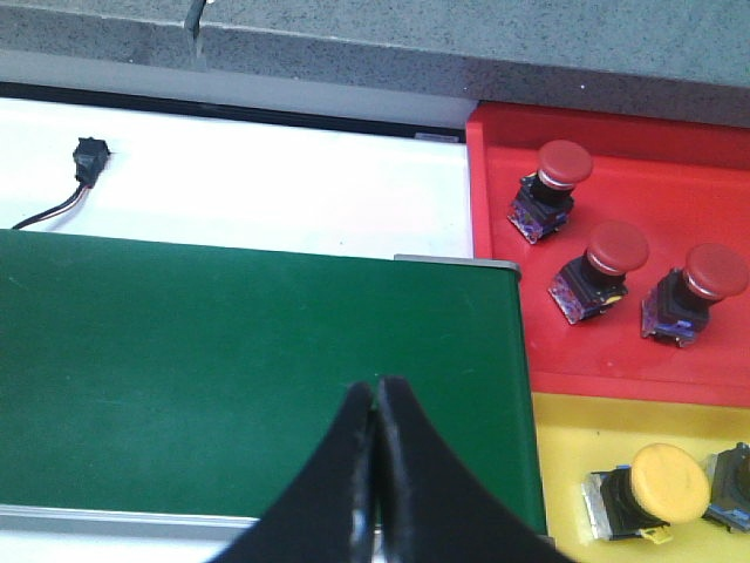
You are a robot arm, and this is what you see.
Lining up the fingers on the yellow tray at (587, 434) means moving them 13.3 cm to the right and 15.8 cm down.
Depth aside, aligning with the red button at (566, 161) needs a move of 12.8 cm to the right and 0.1 cm up.
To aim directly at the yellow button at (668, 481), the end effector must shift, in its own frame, down.
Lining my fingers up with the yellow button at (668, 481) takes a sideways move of 14.0 cm to the right.
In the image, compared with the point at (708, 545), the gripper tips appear higher.
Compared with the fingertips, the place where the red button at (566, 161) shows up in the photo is higher.
